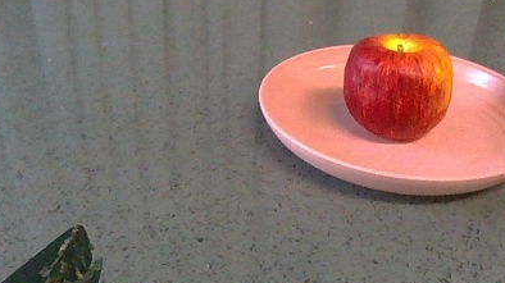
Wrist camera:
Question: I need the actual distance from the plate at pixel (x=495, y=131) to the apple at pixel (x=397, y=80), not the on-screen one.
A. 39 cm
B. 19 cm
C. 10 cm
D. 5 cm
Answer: C

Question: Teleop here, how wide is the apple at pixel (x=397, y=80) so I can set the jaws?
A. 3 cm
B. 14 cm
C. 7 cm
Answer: C

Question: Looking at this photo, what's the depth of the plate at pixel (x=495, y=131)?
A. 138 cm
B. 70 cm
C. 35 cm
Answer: C

